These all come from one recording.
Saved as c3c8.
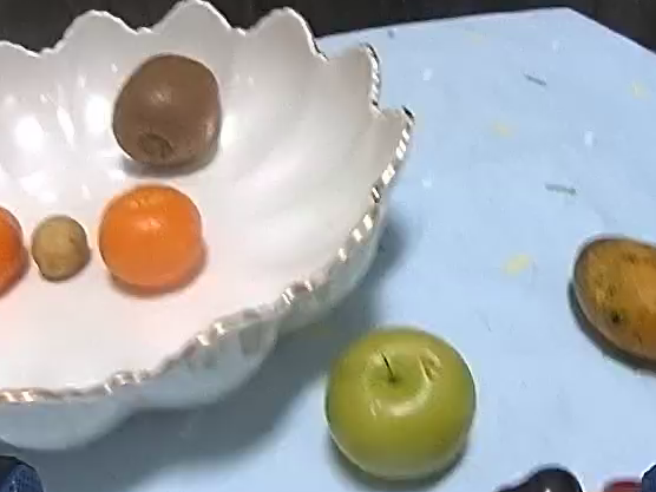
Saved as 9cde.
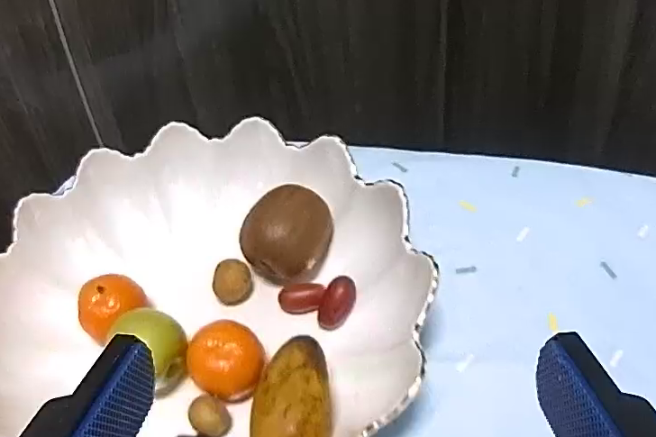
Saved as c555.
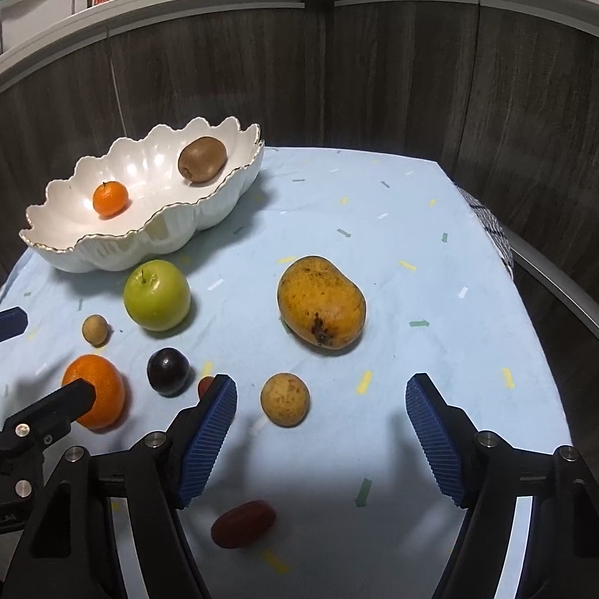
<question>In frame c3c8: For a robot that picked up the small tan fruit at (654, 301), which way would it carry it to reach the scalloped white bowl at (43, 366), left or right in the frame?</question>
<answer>Left</answer>
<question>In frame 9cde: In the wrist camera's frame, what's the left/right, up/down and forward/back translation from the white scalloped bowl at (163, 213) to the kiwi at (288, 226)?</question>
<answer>Right by 10 centimetres, down by 0 centimetres and back by 5 centimetres</answer>
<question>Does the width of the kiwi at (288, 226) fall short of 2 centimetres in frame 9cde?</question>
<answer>No</answer>
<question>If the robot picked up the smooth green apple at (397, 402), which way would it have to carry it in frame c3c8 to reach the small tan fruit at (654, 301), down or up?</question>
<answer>Up</answer>
